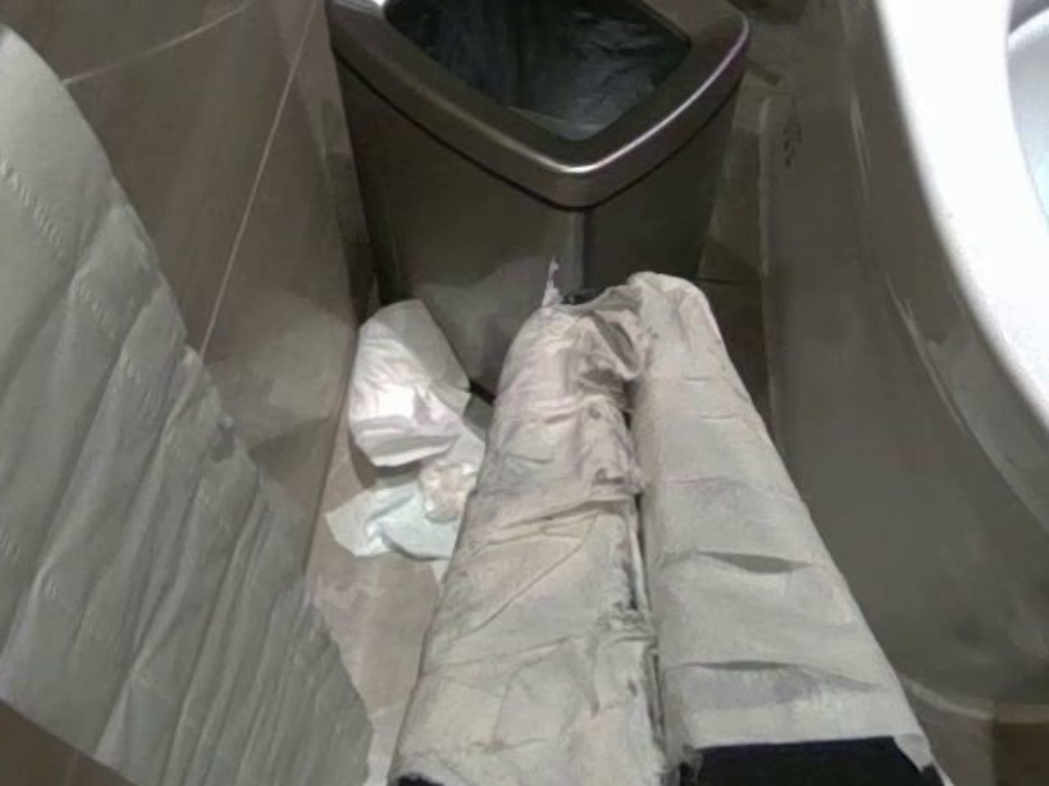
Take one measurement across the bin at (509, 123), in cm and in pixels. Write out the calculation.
Physical size ≈ 27.2 cm
Endpoints: (364, 206), (725, 1)
Size in pixels = √((725 - 364)² + (206 - 1)²) = 415 px
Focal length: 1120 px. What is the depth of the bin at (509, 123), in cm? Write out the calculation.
Distance = focal length · physical size / size in pixels = 1120 · 27.2 / 415 = 73.4 cm
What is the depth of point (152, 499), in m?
0.277
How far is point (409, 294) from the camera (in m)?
0.853
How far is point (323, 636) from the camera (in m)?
0.483
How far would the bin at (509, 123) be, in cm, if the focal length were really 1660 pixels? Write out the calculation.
Distance = focal length · physical size / size in pixels = 1660 · 27.2 / 415 = 108.8 cm
